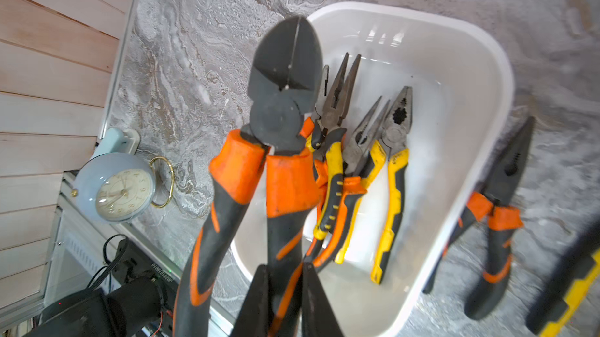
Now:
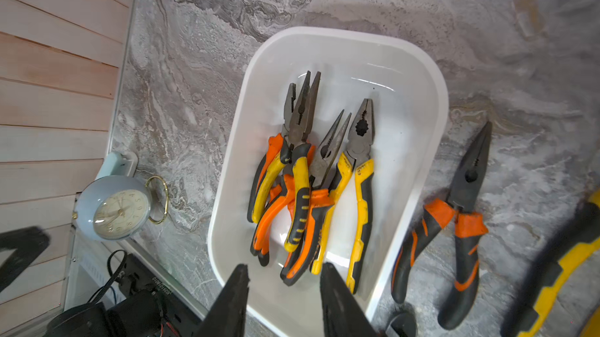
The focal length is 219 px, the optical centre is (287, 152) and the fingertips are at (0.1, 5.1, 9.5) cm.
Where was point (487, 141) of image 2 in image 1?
[529, 137]
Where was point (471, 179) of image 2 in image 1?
[509, 173]
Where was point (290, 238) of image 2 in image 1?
[321, 225]
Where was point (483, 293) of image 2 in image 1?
[510, 285]
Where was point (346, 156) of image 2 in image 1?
[380, 144]
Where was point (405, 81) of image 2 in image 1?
[453, 69]
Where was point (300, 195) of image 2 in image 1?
[335, 181]
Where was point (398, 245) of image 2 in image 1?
[444, 238]
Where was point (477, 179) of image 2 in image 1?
[515, 173]
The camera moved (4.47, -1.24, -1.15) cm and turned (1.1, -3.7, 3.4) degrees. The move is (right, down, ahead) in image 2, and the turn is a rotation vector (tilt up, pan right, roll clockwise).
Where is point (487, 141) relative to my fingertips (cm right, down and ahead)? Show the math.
In image 1: (529, 137)
Lens distortion: small
Corrected for the turn = (529, 137) rotated by (-1.1, 3.7, -3.4) degrees = (561, 124)
Parallax in x = 561 - 487 = 74 px
Pixels from centre = 561 - 287 = 274 px
Depth = (focal length · move right - pixels from centre · move ahead) / parallax = (219 · 4.47 - 274 · (-1.15)) / 74 = (978.93 - (-315.1)) / 74 = 1294.03 / 74 = 17.5 cm
Right of the camera = (x - centre x) · depth / focal length = (487 - 287) · 17.5 / 219 = 16.0 cm
Down from the camera = (y - centre y) · depth / focal length = (141 - 152) · 17.5 / 219 = -0.9 cm
Offset = (right, down, depth) - fingertips = (16.0, -0.9, 17.5) - (0.1, 5.1, 9.5) = (15.9, -6.0, 8.0) cm
Between the fingers? no
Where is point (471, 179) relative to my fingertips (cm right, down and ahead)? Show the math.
In image 1: (509, 173)
Lens distortion: small
Corrected for the turn = (509, 173) rotated by (-1.1, 3.7, -3.4) degrees = (541, 164)
Parallax in x = 541 - 471 = 70 px
Pixels from centre = 541 - 287 = 254 px
Depth = (focal length · move right - pixels from centre · move ahead) / parallax = (219 · 4.47 - 254 · (-1.15)) / 70 = (978.93 - (-292.1)) / 70 = 1271.03 / 70 = 18.2 cm
Right of the camera ≈ 15.4 cm
Down from the camera ≈ 2.1 cm
Offset = (right, down, depth) - fingertips = (15.4, 2.1, 18.2) - (0.1, 5.1, 9.5) = (15.3, -3.0, 8.7) cm
Between the fingers? no
